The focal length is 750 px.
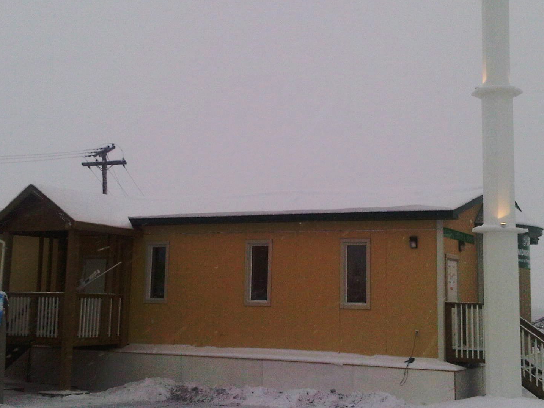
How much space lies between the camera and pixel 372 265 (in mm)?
14754

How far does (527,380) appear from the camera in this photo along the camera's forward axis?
44.8 ft

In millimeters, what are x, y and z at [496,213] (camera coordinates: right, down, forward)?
(3830, 166, 12859)

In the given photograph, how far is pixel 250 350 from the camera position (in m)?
15.6

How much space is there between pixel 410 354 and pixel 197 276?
5.00 meters

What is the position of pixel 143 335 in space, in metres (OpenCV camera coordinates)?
(-2.87, 2.94, 17.00)

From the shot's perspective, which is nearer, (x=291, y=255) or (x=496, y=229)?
(x=496, y=229)

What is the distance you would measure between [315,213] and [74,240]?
4.90 meters

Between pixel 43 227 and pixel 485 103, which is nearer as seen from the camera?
pixel 485 103

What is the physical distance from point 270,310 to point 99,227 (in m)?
3.95

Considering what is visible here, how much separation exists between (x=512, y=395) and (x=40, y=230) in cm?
970

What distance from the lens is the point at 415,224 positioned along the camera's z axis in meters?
14.4

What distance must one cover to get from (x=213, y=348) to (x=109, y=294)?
2624mm

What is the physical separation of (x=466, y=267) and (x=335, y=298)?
317 centimetres

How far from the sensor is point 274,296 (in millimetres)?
15657

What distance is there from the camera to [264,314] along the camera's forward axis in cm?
1575

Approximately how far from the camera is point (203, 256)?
1657 cm

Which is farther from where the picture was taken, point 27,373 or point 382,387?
point 27,373

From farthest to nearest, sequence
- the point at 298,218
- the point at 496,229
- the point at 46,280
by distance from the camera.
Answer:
the point at 46,280 > the point at 298,218 > the point at 496,229

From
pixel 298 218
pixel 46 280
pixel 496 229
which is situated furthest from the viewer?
pixel 46 280

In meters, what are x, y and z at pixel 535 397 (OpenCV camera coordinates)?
(4.86, 3.56, 14.04)

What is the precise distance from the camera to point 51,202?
50.3 feet

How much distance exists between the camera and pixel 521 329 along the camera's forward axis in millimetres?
14228
